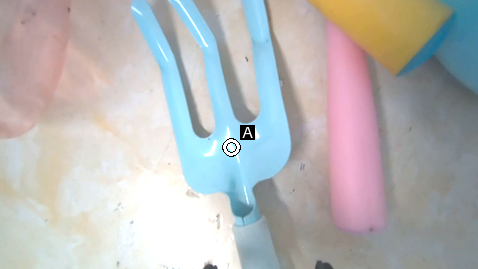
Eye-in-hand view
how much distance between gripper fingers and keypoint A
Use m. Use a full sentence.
The straight-line distance between the gripper tips and keypoint A is 0.054 meters.
